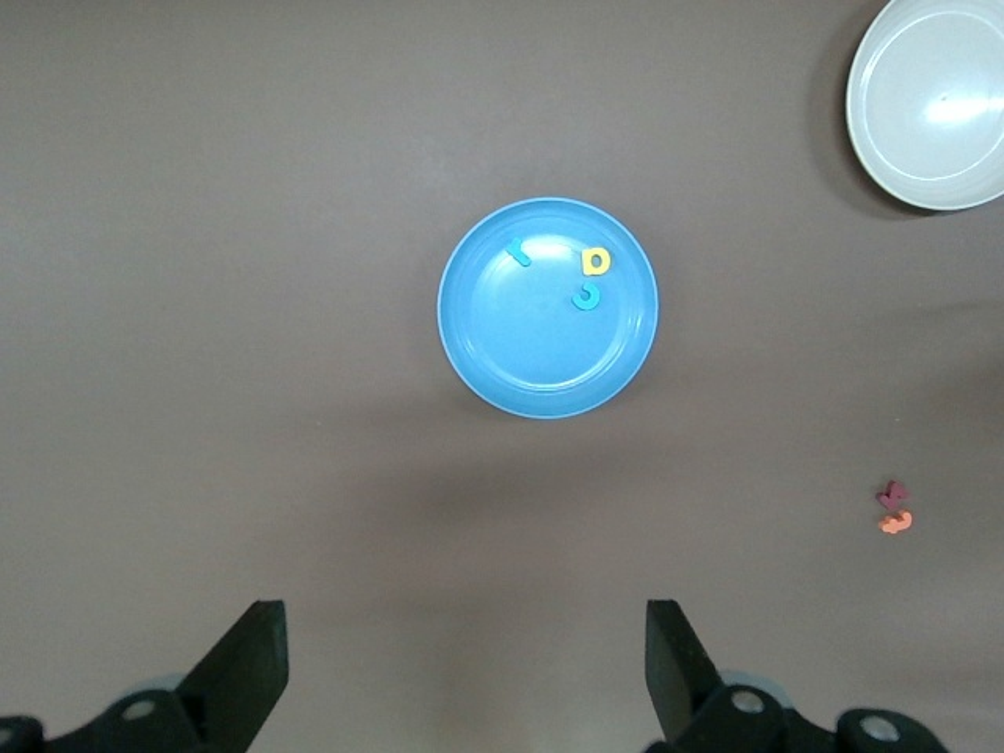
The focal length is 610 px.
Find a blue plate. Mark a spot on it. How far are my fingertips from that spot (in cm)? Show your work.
Where the fingertips would meet: pixel (468, 613), depth: about 16.4 cm
Blue plate: pixel (549, 297), depth: about 55.8 cm
Ahead = object depth - fingertip depth = 55.8 - 16.4 = 39.4 cm
Right of the fingertips: about 5.0 cm
Down from the fingertips: about -14.1 cm
Distance = sqrt(ahead^2 + right^2 + down^2) = sqrt(39.4^2 + 5.0^2 + (-14.1)^2) = 42.1 cm
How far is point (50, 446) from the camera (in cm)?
58.1
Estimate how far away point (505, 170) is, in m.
0.542
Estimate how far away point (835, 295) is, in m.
0.573
